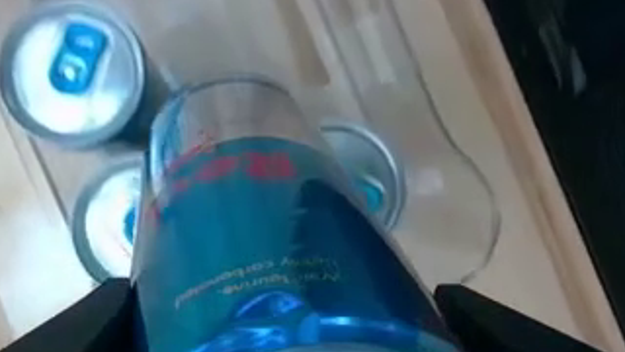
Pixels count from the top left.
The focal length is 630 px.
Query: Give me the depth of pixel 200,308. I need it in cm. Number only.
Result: 8
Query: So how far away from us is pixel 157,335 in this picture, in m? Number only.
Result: 0.08
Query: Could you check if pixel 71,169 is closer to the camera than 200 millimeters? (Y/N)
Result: N.
